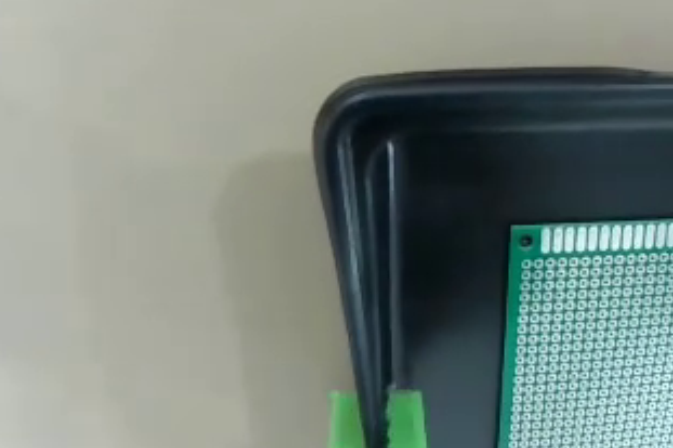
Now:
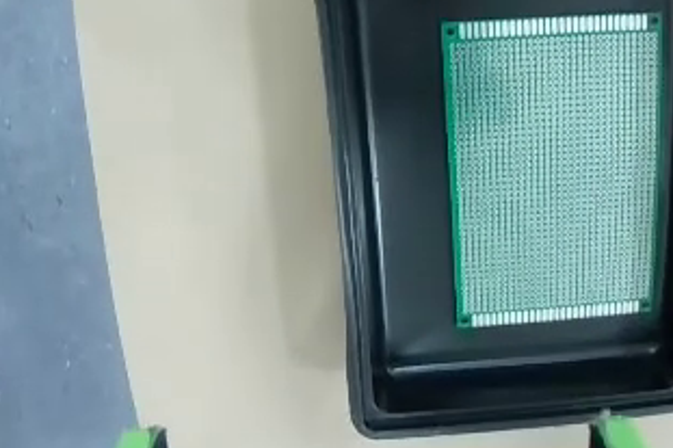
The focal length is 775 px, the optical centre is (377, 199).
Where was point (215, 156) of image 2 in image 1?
out of view
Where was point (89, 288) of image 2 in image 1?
out of view
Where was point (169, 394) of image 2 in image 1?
out of view
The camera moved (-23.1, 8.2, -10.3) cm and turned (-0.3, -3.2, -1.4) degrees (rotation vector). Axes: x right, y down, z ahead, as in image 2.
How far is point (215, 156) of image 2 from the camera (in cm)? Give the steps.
In image 1: out of view, so can't triangulate
Depth: about 28.2 cm
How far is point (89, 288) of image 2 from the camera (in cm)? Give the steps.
In image 1: out of view, so can't triangulate
Depth: about 127.5 cm
